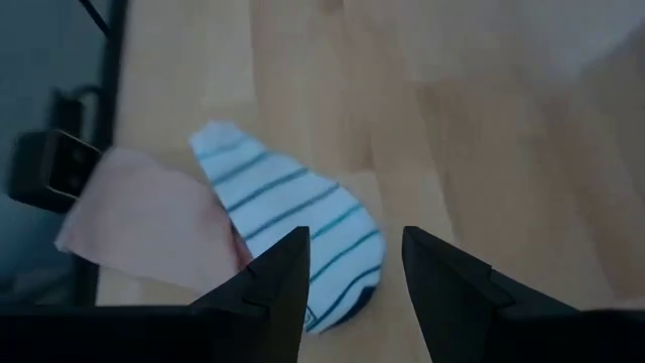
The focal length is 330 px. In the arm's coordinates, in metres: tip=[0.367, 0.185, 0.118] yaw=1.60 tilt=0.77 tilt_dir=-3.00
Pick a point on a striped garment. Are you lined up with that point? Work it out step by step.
Striped garment: pixel (278, 198)
Where the gripper would land if lowered straight down: (360, 275)
Offset right in the picture ≈ -0.048 m
Offset up in the picture ≈ 0.046 m
Picture right, in the arm's axes = (cos(yaw), sin(yaw)) = (cos(1.60), sin(1.60)) = (-0.029, 1.000)
Picture up, in the arm's axes = (-sin(yaw), cos(yaw)) = (-1.000, -0.029)
Move = offset right × picture right + offset up × picture up = -0.048 × (-0.029, 1.000) + 0.046 × (-1.000, -0.029) = (-0.045, -0.049) m
Goal = tip + move = (0.367, 0.185) + (-0.045, -0.049) = (0.322, 0.136) m
Length of the move = √((-0.045)² + (-0.049)²) = 0.067 m
Lined up (within 0.02 m)? 0.067 ≥ 0.02, so no
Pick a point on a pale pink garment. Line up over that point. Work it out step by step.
Pale pink garment: pixel (146, 226)
Where the gripper would land if lowered straight down: (360, 275)
Offset right in the picture ≈ -0.151 m
Offset up in the picture ≈ 0.038 m
Picture right, in the arm's axes = (cos(yaw), sin(yaw)) = (cos(1.60), sin(1.60)) = (-0.029, 1.000)
Picture up, in the arm's axes = (-sin(yaw), cos(yaw)) = (-1.000, -0.029)
Move = offset right × picture right + offset up × picture up = -0.151 × (-0.029, 1.000) + 0.038 × (-1.000, -0.029) = (-0.034, -0.152) m
Goal = tip + move = (0.367, 0.185) + (-0.034, -0.152) = (0.333, 0.033) m
Length of the move = √((-0.034)² + (-0.152)²) = 0.156 m
Lined up to begin with (within 0.02 m)? 0.156 ≥ 0.02, so no
